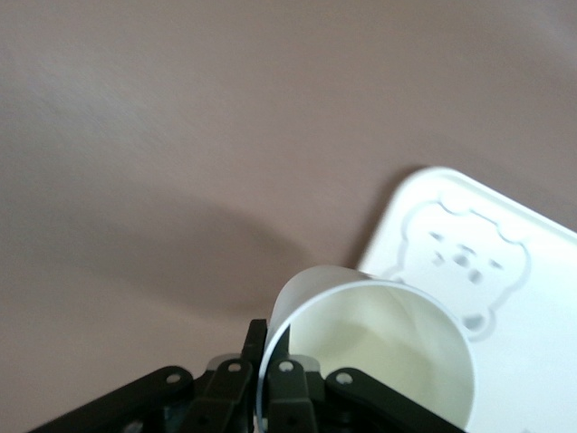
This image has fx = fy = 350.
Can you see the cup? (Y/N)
Y
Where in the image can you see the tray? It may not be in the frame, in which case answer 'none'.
(543, 362)
